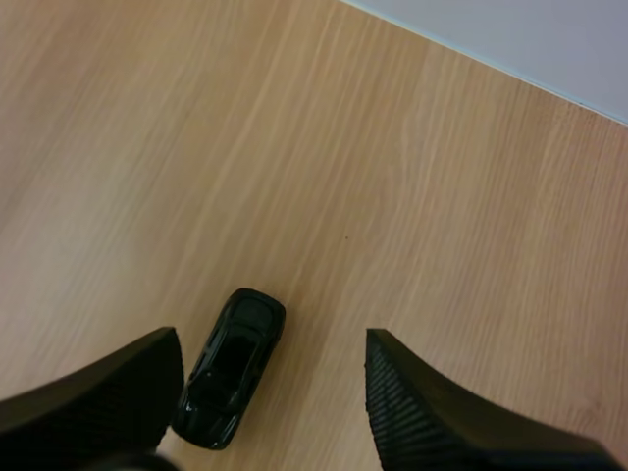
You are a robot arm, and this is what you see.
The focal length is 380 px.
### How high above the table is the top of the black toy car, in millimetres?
About 20 mm

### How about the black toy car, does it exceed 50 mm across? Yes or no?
No

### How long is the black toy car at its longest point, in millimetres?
About 65 mm

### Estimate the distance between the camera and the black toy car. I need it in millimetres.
About 155 mm

